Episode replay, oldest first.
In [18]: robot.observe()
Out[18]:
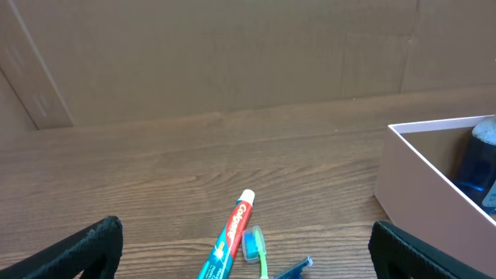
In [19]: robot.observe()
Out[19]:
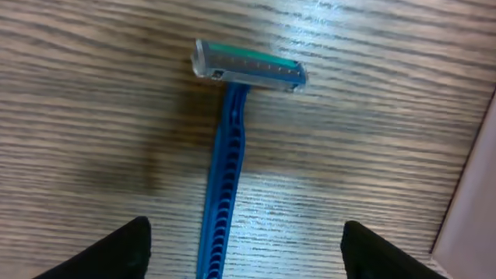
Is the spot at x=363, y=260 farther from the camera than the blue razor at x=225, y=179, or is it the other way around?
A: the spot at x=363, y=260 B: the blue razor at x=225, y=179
B
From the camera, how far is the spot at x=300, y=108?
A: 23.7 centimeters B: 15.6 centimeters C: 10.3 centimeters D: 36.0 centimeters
C
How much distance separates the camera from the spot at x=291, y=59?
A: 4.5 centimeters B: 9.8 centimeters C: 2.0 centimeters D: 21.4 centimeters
B
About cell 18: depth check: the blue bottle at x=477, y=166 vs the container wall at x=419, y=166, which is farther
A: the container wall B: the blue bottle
B
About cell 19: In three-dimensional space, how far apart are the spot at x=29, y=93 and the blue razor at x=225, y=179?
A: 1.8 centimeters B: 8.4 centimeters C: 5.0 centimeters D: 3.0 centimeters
B
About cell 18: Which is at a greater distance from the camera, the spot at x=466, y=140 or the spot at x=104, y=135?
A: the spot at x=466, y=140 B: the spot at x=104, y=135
B
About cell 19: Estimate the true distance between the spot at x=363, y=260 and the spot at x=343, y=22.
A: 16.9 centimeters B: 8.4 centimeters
B
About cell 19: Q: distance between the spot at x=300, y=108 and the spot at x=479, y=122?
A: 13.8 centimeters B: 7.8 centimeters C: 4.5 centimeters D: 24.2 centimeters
B
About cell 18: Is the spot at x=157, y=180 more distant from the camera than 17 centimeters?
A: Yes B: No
A
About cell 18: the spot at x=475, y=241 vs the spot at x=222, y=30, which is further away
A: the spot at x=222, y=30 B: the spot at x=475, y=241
A
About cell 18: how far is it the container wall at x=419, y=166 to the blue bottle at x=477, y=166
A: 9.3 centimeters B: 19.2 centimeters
A
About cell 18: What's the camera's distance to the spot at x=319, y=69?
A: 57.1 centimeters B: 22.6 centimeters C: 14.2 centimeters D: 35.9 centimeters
A
